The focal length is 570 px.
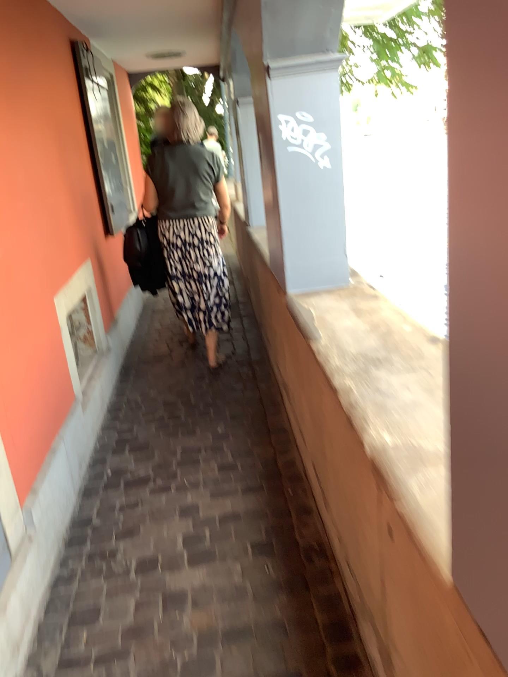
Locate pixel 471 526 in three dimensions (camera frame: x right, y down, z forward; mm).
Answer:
(284, 254, 735)

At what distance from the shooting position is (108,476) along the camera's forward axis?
2.57m

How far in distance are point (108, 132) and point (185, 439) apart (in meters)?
2.44

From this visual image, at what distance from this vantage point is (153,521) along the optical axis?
87.7 inches

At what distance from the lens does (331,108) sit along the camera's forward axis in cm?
221

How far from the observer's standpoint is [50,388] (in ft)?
7.47

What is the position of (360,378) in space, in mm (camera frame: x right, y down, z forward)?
(301, 133, 1592)

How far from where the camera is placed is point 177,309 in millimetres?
3725

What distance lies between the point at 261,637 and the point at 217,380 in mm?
1984

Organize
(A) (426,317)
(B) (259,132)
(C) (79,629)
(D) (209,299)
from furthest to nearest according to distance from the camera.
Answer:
(D) (209,299) > (B) (259,132) > (A) (426,317) > (C) (79,629)

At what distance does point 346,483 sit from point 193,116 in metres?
2.56

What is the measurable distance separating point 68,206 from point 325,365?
1.91 meters

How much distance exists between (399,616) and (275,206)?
1.65 metres

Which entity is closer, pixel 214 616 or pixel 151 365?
pixel 214 616

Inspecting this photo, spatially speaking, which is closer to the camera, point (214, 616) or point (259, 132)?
point (214, 616)

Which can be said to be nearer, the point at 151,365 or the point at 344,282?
the point at 344,282

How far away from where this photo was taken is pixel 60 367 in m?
2.47

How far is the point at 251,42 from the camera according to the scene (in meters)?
2.20

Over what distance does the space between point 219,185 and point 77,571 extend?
240 centimetres

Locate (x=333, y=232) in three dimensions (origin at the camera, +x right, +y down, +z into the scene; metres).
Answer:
(0.34, -0.42, 2.41)

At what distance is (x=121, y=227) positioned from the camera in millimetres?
4082

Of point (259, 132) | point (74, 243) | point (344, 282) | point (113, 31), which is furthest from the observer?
point (113, 31)

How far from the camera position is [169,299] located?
12.3ft
